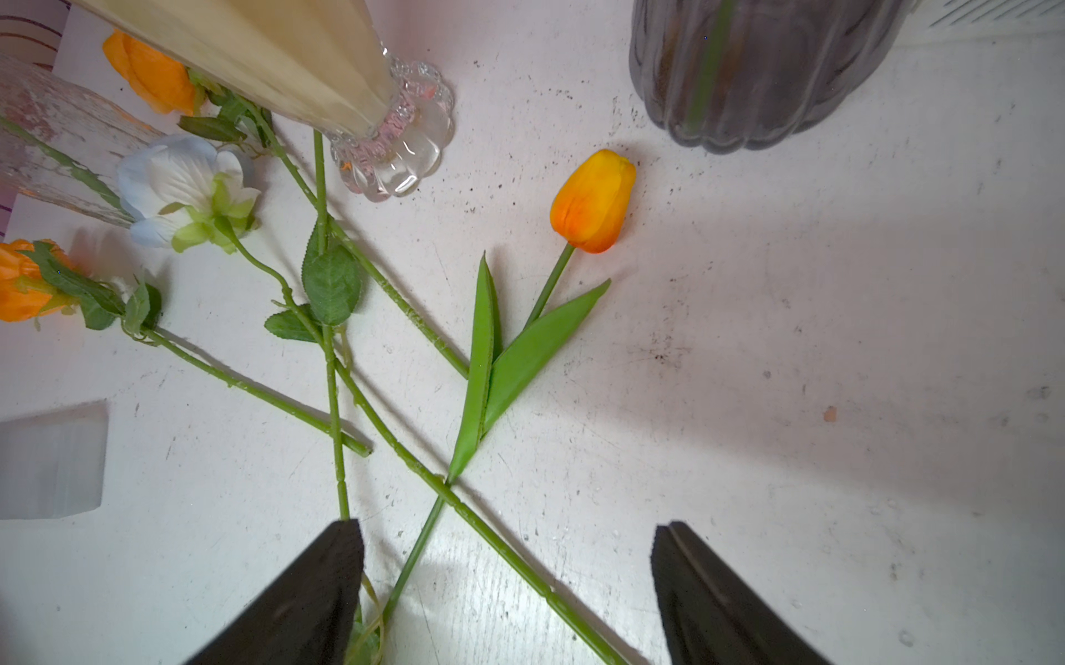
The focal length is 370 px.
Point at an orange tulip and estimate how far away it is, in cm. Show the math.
Location: (589, 206)
Edges: (564, 184), (625, 214)
Size in pixels = √((625 − 564)² + (214 − 184)²) = 68 px
Physical size ≈ 3.2 cm
Depth = focal length × physical size / size in pixels = 370 × 3.2 / 68 = 17.4 cm
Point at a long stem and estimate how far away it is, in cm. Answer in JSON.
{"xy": [157, 336], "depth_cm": 30.8}
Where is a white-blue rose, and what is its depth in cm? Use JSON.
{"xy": [183, 188], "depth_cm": 25.1}
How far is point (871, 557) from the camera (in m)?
0.147
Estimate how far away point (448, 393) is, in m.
0.219
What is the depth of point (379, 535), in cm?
22.1
